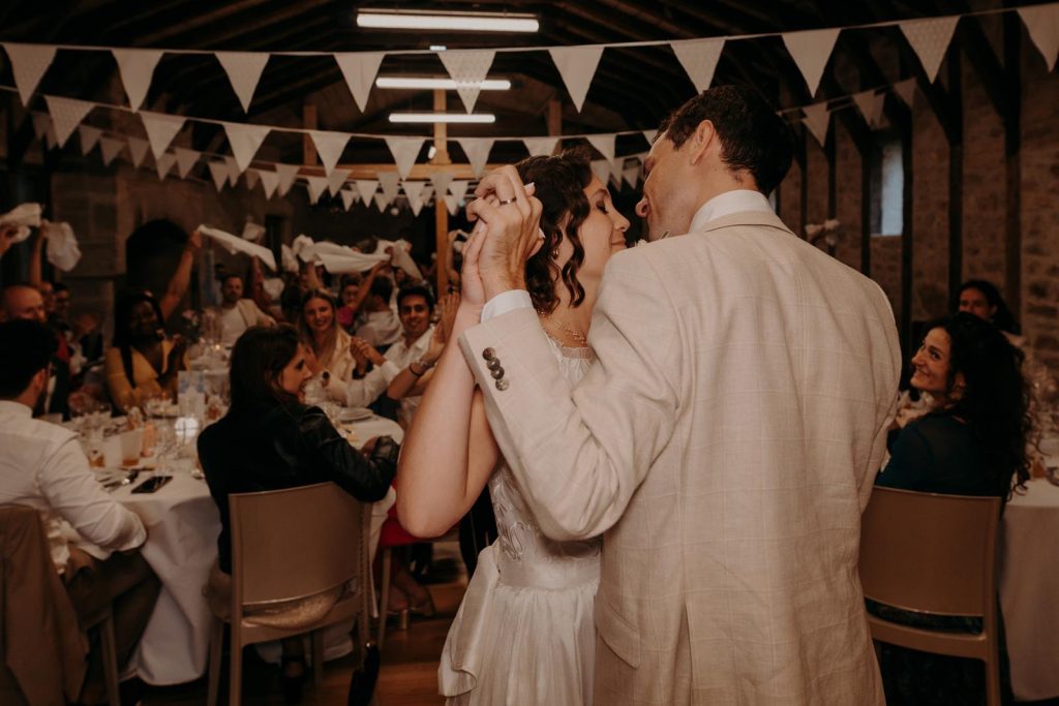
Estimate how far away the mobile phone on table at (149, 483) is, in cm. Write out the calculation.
Opposite edges: (130, 492), (172, 476)
True size ≈ 15.5 cm
Size in pixels = √((172 − 130)² + (492 − 476)²) = 45 px
Focal length ≈ 840 px
Distance = focal length × true size / size in pixels = 840 × 15.5 / 45 = 289.3 cm
